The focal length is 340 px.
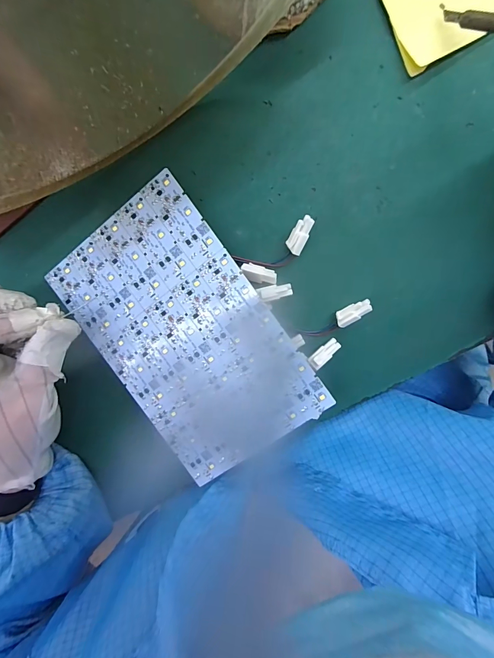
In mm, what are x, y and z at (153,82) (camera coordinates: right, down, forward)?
(-54, -144, 197)

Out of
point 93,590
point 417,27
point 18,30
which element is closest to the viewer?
point 18,30

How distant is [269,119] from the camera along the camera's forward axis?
8.88 inches

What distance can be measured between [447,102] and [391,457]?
235mm

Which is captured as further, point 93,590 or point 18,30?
point 93,590

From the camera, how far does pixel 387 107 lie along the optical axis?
218 mm

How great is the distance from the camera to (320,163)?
22.7 cm

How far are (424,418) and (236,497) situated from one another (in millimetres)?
140

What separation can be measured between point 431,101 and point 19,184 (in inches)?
9.95

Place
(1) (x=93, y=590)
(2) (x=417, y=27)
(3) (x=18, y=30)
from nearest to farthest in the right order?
(3) (x=18, y=30) < (2) (x=417, y=27) < (1) (x=93, y=590)

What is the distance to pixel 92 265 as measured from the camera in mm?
240

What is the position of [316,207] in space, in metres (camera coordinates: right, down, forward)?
(0.047, -0.083, 0.232)

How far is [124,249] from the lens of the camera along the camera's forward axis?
0.234 meters

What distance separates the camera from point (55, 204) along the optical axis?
24.9 cm

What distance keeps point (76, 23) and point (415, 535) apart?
1.053 ft

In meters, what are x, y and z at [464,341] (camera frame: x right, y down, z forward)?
(0.155, 0.009, 0.242)

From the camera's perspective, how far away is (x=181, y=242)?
0.747 ft

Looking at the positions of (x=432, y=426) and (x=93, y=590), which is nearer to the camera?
(x=432, y=426)

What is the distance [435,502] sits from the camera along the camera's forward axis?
0.652ft

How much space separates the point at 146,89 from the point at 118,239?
0.091 m

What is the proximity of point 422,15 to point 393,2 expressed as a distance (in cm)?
2.0

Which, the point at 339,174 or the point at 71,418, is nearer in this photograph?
the point at 339,174

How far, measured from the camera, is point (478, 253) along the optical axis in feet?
0.750
